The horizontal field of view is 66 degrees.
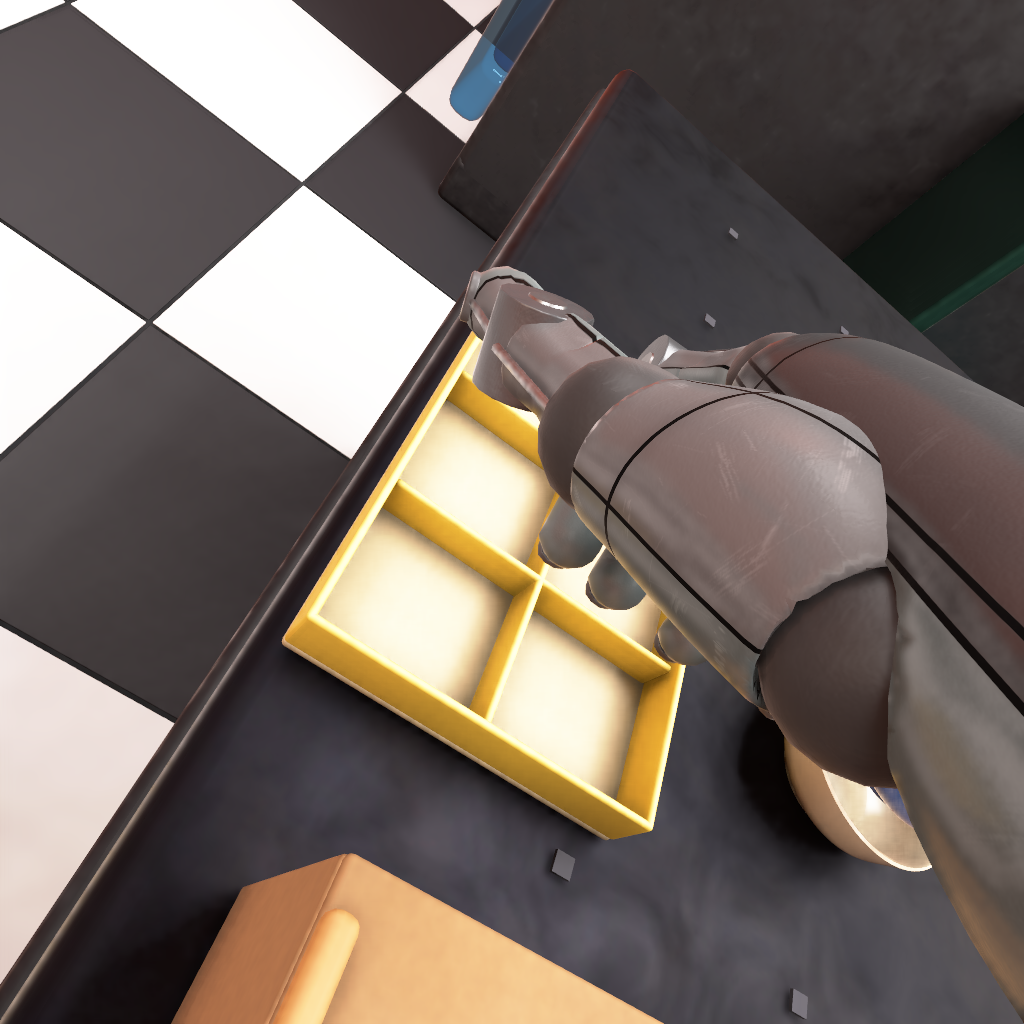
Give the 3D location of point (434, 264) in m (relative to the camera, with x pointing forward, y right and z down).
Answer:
(1.654, -0.163, -0.519)

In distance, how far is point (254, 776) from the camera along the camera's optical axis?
1.003 ft

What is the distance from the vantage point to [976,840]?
0.063m

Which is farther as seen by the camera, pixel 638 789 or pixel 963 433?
pixel 638 789

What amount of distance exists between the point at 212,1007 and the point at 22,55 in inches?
63.29

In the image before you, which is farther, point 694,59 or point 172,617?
point 694,59

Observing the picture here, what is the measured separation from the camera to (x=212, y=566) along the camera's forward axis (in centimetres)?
110.9

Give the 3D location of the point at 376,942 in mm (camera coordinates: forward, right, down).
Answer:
(203, -35, 111)

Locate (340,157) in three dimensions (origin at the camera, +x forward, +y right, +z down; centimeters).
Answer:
(164.6, -35.8, -74.0)

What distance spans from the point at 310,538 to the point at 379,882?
0.225 metres

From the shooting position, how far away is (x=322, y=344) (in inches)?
54.94

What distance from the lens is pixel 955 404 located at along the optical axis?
3.68 inches

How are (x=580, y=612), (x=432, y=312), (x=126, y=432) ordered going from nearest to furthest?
(x=580, y=612)
(x=126, y=432)
(x=432, y=312)

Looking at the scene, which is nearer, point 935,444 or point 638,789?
point 935,444

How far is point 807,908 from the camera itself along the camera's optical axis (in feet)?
1.395

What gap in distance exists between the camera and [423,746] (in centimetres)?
34.9

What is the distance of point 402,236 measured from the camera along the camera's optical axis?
1.639 metres

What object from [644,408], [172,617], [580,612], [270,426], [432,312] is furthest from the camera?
[432,312]

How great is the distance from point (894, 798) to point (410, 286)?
1.386 m

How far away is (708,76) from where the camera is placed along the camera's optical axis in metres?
1.422

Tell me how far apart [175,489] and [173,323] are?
0.979 feet

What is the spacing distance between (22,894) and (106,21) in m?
1.478

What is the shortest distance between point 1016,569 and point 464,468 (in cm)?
36.4
